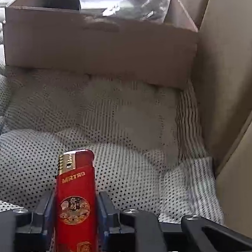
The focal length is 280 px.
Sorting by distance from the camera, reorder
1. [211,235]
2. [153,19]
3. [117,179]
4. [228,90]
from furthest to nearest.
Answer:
[153,19], [228,90], [117,179], [211,235]

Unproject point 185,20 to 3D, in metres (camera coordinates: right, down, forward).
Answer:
(0.070, -0.117, 0.298)

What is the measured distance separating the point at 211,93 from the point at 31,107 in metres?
0.16

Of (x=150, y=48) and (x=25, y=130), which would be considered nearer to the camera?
(x=25, y=130)

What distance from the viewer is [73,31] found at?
25.9 centimetres

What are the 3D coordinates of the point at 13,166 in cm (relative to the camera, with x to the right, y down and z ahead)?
(-7.7, 2.8, 18.2)

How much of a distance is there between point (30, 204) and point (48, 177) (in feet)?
0.08

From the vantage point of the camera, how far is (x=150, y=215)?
0.308ft

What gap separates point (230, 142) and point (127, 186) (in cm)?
8.4

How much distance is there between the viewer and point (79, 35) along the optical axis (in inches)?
10.32

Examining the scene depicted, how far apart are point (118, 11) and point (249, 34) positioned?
167 mm

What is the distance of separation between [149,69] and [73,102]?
0.09m

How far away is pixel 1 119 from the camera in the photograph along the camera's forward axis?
0.23 metres

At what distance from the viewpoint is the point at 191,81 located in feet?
1.05

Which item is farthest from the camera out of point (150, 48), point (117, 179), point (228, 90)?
point (150, 48)

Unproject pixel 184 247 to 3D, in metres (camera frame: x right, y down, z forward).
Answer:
(0.020, 0.038, 0.083)

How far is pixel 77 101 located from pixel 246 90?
148mm

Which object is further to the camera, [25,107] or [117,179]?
[25,107]

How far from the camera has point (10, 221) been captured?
8.0cm

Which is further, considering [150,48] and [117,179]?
[150,48]

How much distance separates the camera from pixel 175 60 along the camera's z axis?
0.915 ft

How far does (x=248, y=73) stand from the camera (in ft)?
0.59

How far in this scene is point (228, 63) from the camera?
0.22 meters
